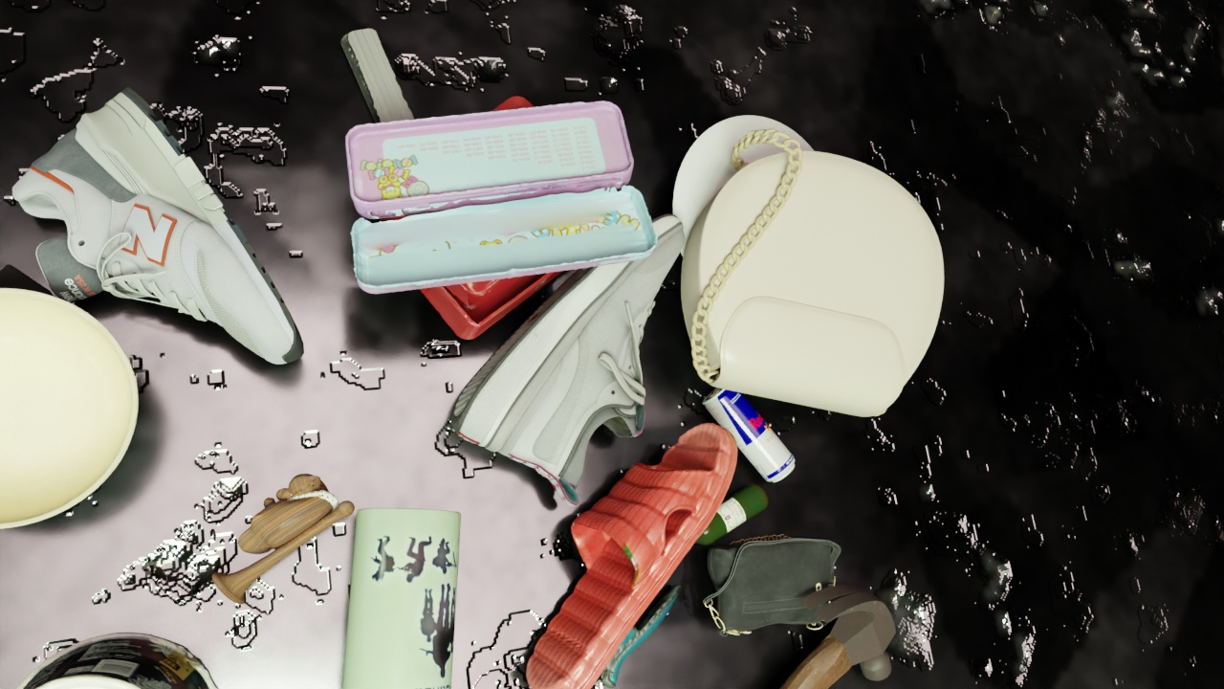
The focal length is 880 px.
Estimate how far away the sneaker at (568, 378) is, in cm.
71.8
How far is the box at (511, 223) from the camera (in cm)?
64.4
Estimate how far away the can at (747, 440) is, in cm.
77.0
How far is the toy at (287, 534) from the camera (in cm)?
62.7
